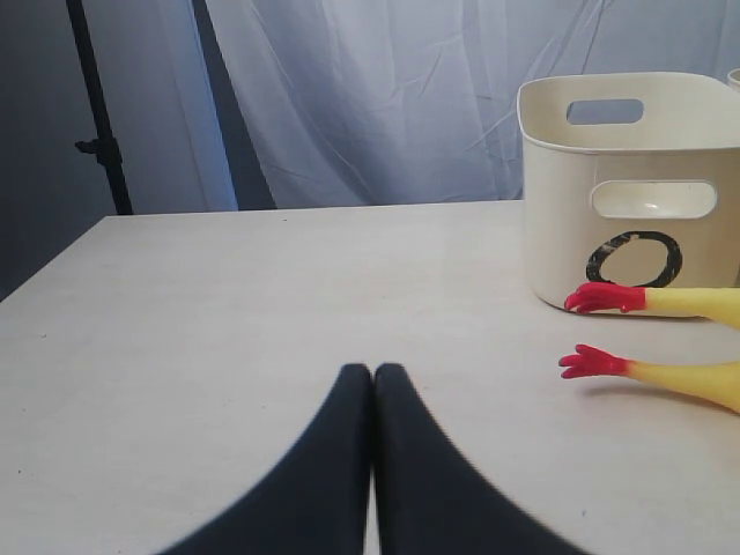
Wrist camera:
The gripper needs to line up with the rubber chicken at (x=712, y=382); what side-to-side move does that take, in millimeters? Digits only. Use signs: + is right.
208
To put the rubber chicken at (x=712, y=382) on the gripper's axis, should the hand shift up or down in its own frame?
down
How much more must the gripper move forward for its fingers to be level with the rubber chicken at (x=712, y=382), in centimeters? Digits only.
19.9
